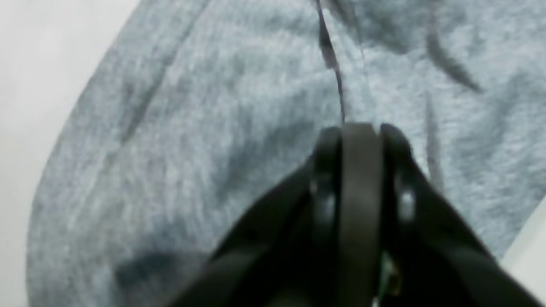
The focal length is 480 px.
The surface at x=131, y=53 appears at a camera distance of 165 mm.
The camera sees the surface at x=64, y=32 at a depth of 167 mm.
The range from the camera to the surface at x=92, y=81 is 163 mm.
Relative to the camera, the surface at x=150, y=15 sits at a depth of 168 mm.
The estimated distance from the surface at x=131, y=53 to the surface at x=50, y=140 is 37 mm.
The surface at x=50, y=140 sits 159 mm from the camera.
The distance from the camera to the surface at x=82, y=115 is 161 mm.
